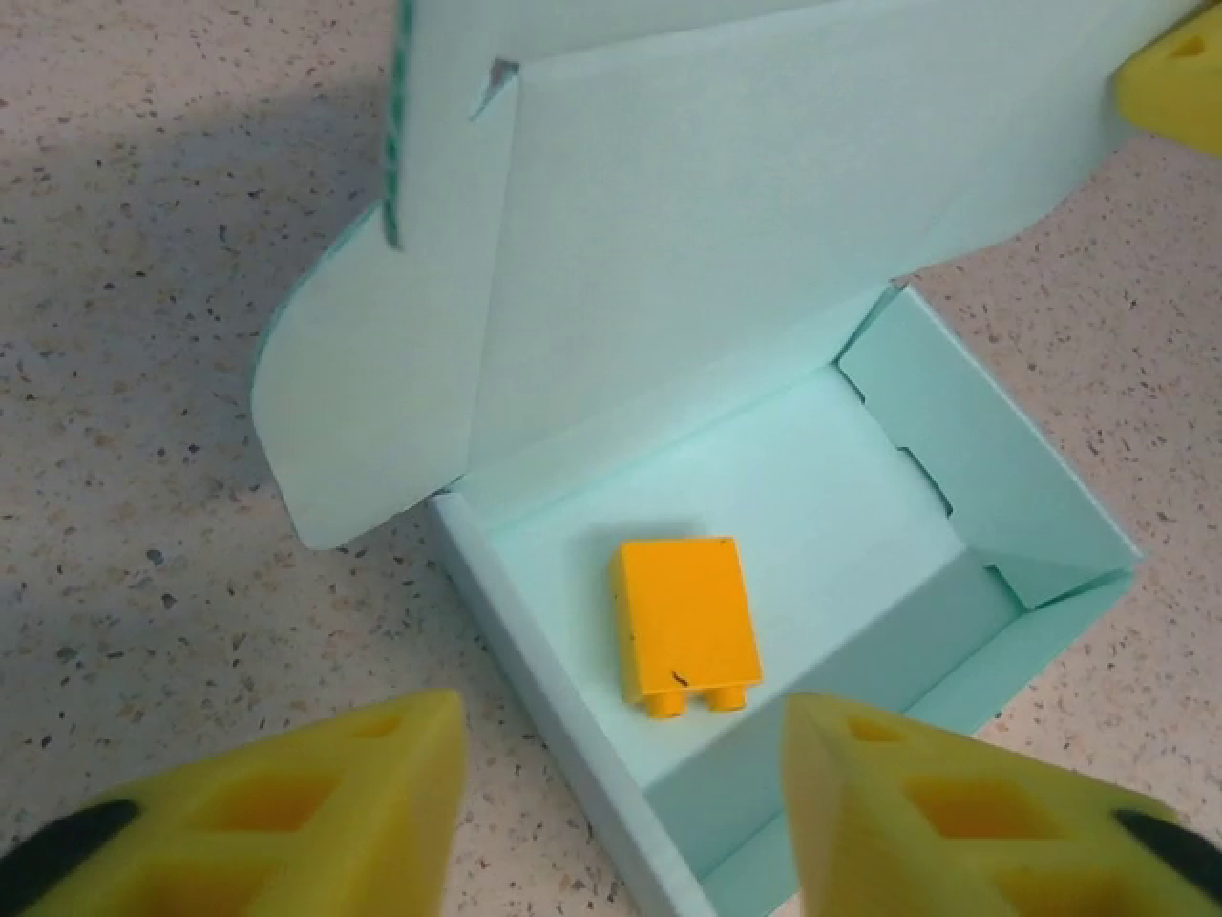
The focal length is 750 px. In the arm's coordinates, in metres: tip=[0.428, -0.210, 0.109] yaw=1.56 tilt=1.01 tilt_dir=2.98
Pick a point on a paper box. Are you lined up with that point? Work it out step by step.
Paper box: at (613, 319)
Where the gripper would land if lowered vertically: (525, 798)
Gap right in the picture ≈ -0.001 m
Gap up in the picture ≈ 0.071 m
Picture right, in the arm's axes = (cos(yaw), sin(yaw)) = (cos(1.56), sin(1.56)) = (0.011, 1.000)
Picture up, in the arm's axes = (-sin(yaw), cos(yaw)) = (-1.000, 0.011)
Move = gap right × picture right + gap up × picture up = -0.001 × (0.011, 1.000) + 0.071 × (-1.000, 0.011) = (-0.071, 0.000) m
New position = tip + move = (0.428, -0.210) + (-0.071, 0.000) = (0.357, -0.210) m
Distance to move = √((-0.071)² + 0.000²) = 0.071 m
Lined up (within 0.02 m)? 0.071 ≥ 0.02, so no
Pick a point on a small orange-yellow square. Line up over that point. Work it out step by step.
Small orange-yellow square: at (680, 591)
Where the gripper would land if lowered vertically: (525, 798)
Gap right in the picture ≈ 0.033 m
Gap up in the picture ≈ 0.047 m
Picture right, in the arm's axes = (cos(yaw), sin(yaw)) = (cos(1.56), sin(1.56)) = (0.011, 1.000)
Picture up, in the arm's axes = (-sin(yaw), cos(yaw)) = (-1.000, 0.011)
Move = gap right × picture right + gap up × picture up = 0.033 × (0.011, 1.000) + 0.047 × (-1.000, 0.011) = (-0.047, 0.034) m
New position = tip + move = (0.428, -0.210) + (-0.047, 0.034) = (0.381, -0.176) m
Distance to move = √((-0.047)² + 0.034²) = 0.058 m
Already lined up (within 0.02 m)? 0.058 ≥ 0.02, so no
